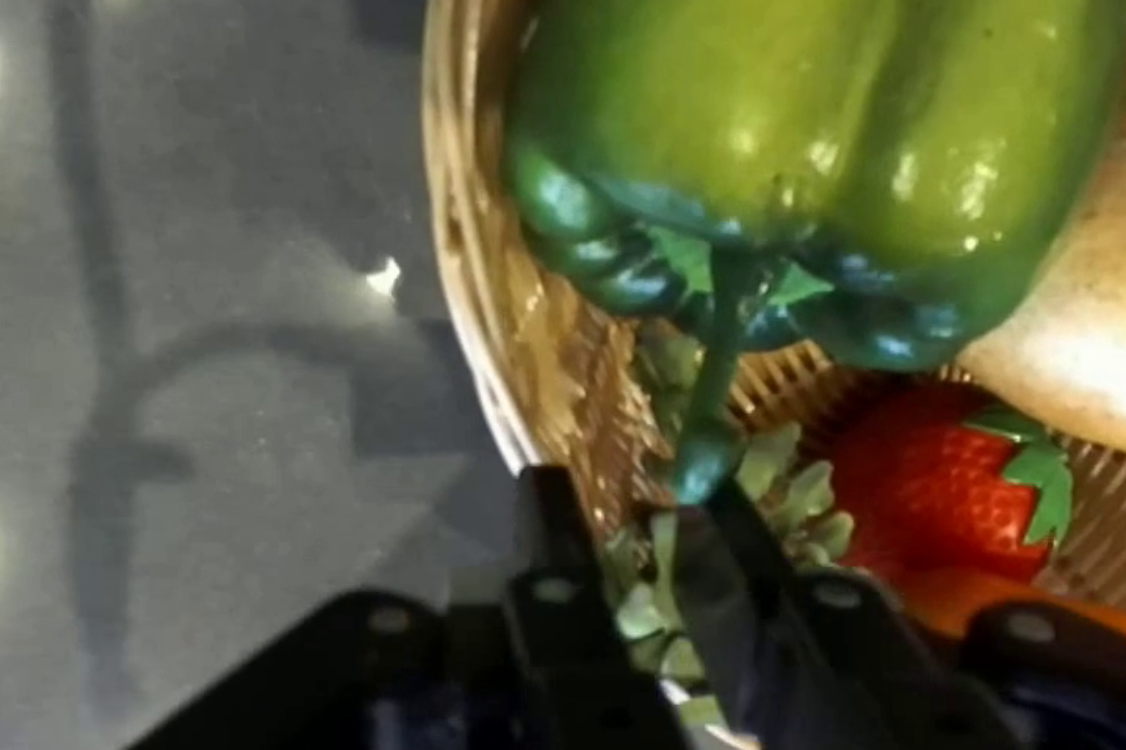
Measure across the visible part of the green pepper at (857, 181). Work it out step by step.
True size ~ 7.4 cm
Edges: (509, 181), (1084, 181)
Apparent size = 1084 - 509 = 575 px
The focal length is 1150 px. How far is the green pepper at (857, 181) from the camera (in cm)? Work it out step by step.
Depth = focal length * true size / apparent size = 1150 * 7.4 / 575 = 14.8 cm
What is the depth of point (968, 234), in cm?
14.3
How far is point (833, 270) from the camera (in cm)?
14.9
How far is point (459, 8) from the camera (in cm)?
15.3
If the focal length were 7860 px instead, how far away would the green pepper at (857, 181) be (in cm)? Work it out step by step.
Depth = focal length * true size / apparent size = 7860 * 7.4 / 575 = 101.2 cm
